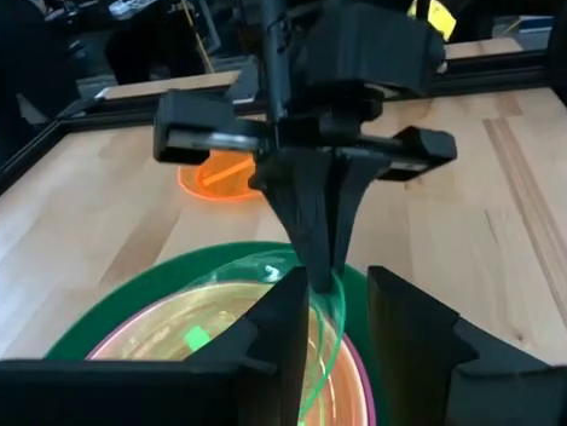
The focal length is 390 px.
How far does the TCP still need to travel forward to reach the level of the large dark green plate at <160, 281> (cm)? It's 16 centimeters.
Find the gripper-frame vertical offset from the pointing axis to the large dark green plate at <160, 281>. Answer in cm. It's 9 centimeters down in the gripper's frame.
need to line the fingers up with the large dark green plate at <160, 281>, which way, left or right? The answer is left.
